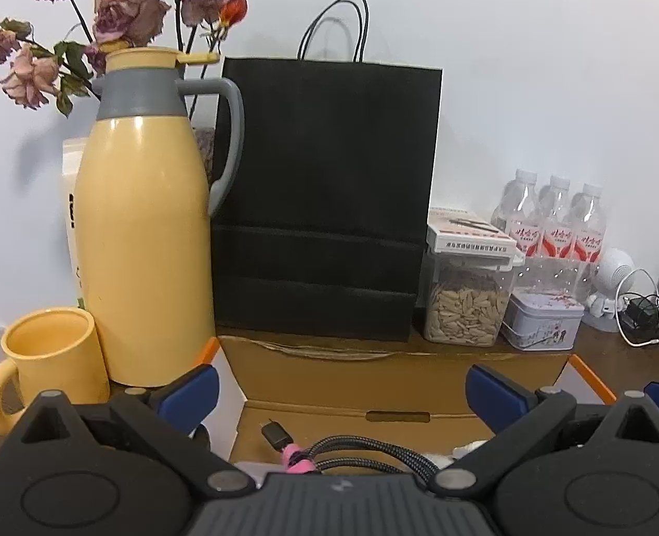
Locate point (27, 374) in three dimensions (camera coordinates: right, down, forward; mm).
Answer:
(-247, 85, 236)

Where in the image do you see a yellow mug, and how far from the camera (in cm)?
[47,372], 24.4 cm

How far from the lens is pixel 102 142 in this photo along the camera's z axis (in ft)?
0.927

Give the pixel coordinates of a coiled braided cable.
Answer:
(372, 455)

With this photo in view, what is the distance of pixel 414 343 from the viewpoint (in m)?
0.473

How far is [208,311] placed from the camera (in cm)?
38.2

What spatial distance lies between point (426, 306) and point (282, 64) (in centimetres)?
33.8

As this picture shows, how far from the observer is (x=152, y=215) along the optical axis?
0.985 feet

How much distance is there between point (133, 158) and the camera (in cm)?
28.7

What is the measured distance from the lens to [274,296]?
0.469m

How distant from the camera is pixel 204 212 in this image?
345 mm

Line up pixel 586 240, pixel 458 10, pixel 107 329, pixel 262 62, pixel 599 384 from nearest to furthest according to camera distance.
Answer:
1. pixel 599 384
2. pixel 107 329
3. pixel 262 62
4. pixel 458 10
5. pixel 586 240

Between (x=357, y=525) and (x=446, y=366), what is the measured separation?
284 millimetres

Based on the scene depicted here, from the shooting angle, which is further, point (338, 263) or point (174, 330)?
point (338, 263)

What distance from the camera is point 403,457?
21.9 cm

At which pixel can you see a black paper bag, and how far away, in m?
(330, 195), 0.435 m

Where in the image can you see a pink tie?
(294,460)

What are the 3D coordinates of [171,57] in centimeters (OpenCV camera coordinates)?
(-14.1, -18.5, 28.6)

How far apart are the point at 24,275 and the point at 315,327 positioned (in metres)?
0.608

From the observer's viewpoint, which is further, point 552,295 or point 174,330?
point 552,295

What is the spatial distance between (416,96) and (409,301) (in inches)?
9.37

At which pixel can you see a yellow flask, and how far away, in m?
(143, 237), 0.301 m
